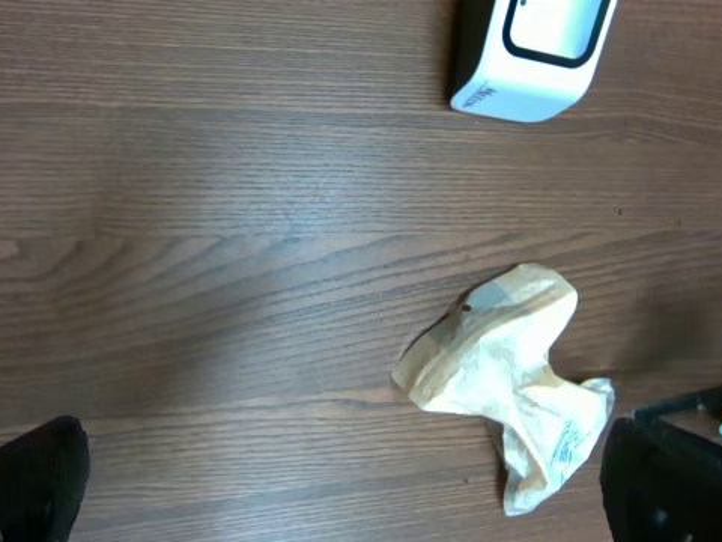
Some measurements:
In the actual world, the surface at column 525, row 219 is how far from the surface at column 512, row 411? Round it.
Around 16 centimetres.
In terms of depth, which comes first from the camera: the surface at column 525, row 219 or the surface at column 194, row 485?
Pretty sure it's the surface at column 194, row 485.
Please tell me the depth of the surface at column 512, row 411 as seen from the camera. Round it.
Somewhere near 38 centimetres.
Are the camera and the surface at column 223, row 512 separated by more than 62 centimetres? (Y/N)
N
